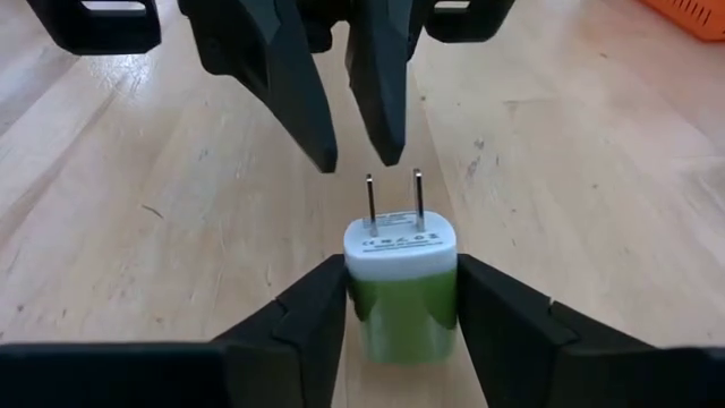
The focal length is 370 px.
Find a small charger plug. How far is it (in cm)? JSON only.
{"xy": [401, 288], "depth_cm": 9.1}
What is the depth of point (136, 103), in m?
0.223
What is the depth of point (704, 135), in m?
0.190
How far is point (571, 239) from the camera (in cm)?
14.7
